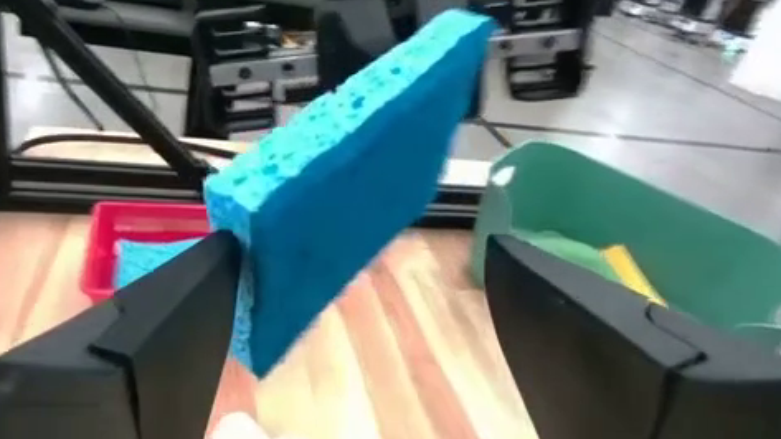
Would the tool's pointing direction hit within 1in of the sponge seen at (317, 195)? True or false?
true
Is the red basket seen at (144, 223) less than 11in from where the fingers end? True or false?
false
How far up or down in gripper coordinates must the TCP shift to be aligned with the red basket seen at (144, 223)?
6.4in down
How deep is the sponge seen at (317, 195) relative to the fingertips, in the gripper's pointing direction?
0.5in
